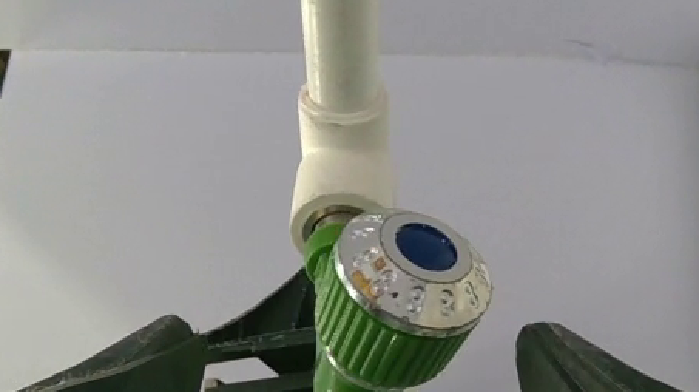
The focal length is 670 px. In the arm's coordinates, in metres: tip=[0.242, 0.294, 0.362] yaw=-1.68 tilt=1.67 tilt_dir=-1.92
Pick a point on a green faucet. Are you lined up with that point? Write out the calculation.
Green faucet: at (395, 270)
Going straight down, the gripper lands at: (431, 343)
Offset right in the picture ≈ 0.008 m (as if seen from straight overhead; perspective puts the point's pixel left of the landing spot)
Offset up in the picture ≈ -0.013 m (as if seen from straight overhead; perspective puts the point's pixel above the landing spot)
Picture right, in the arm's axes = (cos(yaw), sin(yaw)) = (cos(-1.68), sin(-1.68)) = (-0.109, -0.994)
Picture up, in the arm's axes = (-sin(yaw), cos(yaw)) = (0.994, -0.109)
Move = offset right × picture right + offset up × picture up = 0.008 × (-0.109, -0.994) + (-0.013) × (0.994, -0.109) = (-0.014, -0.007) m
Target = tip + move = (0.242, 0.294) + (-0.014, -0.007) = (0.228, 0.287) m
Length of the move = √((-0.014)² + (-0.007)²) = 0.016 m
Lined up (within 0.02 m)? 0.016 < 0.02, so yes
